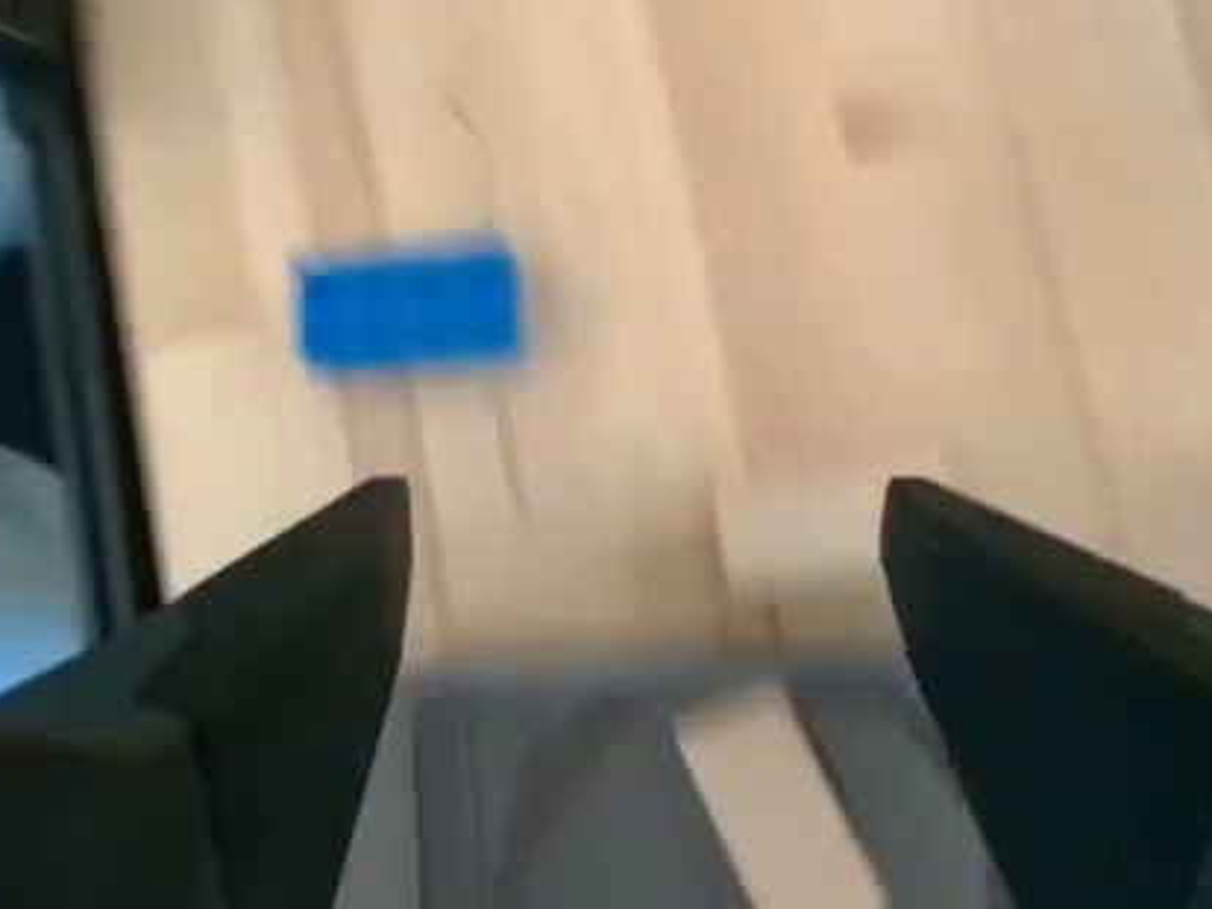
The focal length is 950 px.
After rotating the picture a whole turn, is the smooth tan block at <776, 810> on the left or right of the studded blue brick at <409, 306>? right
If this image were projected onto a thin translucent screen, which side of the studded blue brick at <409, 306> would the smooth tan block at <776, 810> seem to be on, right or left, to someone standing behind the screen? left
